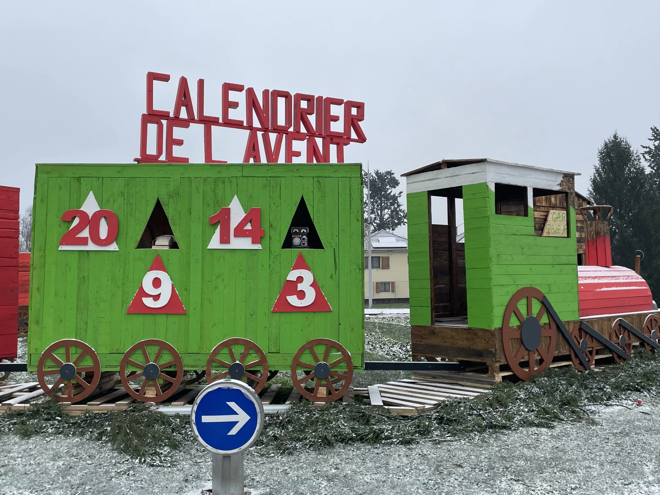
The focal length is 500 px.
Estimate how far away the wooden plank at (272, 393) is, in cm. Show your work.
Opposite edges: (278, 384), (263, 404)
True span ≈ 35.7 cm
Span in pixels = √((278 - 263)² + (404 - 384)²) = 25 px
Depth = focal length × true span / span in pixels = 500 × 35.7 / 25 = 714.0 cm
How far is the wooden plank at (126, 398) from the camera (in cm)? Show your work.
Opposite edges: (111, 393), (135, 399)
True span ≈ 32.4 cm
Span in pixels = √((135 - 111)² + (399 - 393)²) = 25 px
Depth = focal length × true span / span in pixels = 500 × 32.4 / 25 = 648.0 cm
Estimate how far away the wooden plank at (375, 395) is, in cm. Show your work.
Opposite edges: (373, 385), (377, 405)
True span ≈ 28.7 cm
Span in pixels = √((377 - 373)² + (405 - 385)²) = 20 px
Depth = focal length × true span / span in pixels = 500 × 28.7 / 20 = 717.5 cm
